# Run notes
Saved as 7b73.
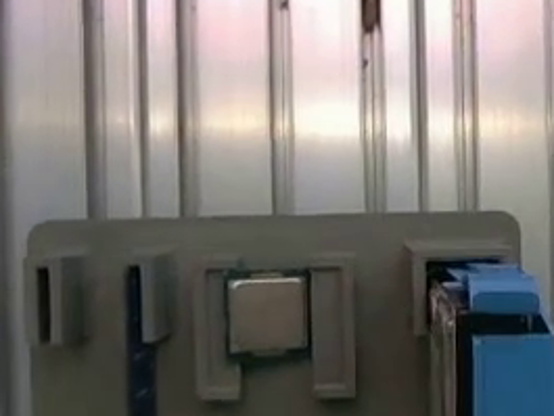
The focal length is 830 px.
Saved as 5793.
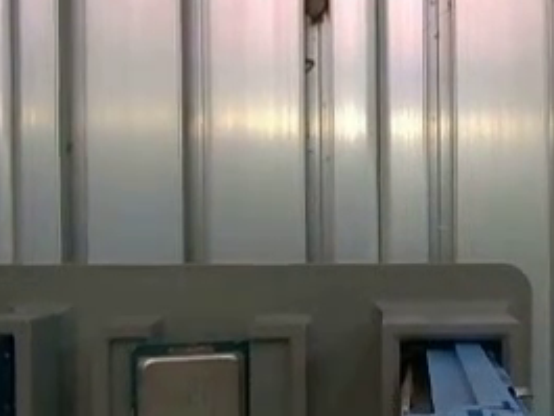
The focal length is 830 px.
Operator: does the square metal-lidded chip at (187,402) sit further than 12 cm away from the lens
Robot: Yes.
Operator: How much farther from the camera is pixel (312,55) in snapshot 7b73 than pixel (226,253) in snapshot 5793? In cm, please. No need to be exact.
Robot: 9 cm.
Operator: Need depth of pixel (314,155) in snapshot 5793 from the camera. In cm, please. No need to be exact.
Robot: 28 cm.
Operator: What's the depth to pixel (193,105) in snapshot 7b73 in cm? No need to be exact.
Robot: 37 cm.
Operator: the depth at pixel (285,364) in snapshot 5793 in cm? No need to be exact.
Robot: 26 cm.
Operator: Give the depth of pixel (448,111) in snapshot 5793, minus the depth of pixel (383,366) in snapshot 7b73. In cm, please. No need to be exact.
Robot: -7 cm.
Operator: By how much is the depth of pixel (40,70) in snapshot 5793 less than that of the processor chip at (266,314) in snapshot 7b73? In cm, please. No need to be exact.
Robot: 6 cm.
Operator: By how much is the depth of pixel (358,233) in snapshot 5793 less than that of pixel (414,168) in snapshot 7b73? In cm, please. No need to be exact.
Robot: 8 cm.
